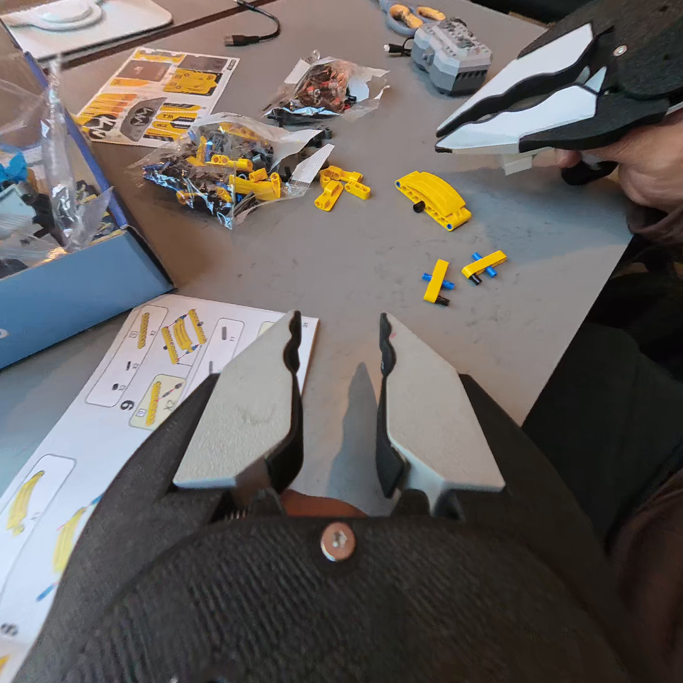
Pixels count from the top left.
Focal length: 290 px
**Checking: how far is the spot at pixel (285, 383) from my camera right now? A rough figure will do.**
0.09 meters

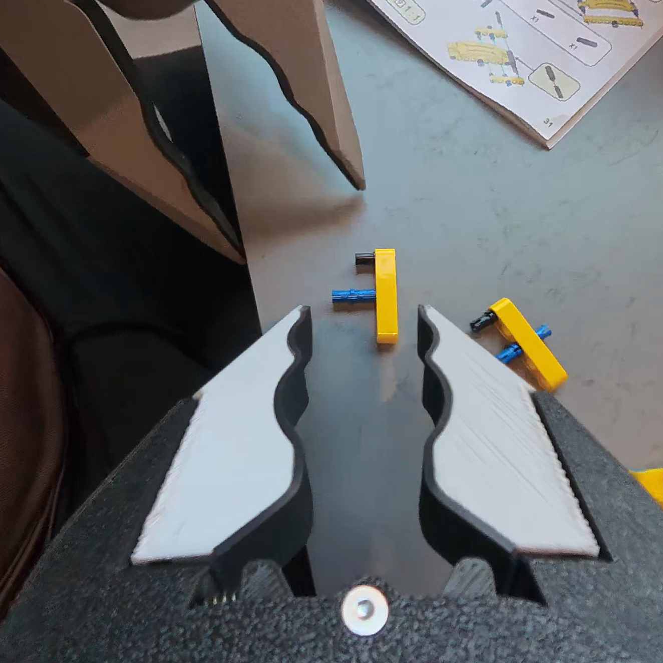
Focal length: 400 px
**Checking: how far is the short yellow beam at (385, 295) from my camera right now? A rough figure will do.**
0.16 meters

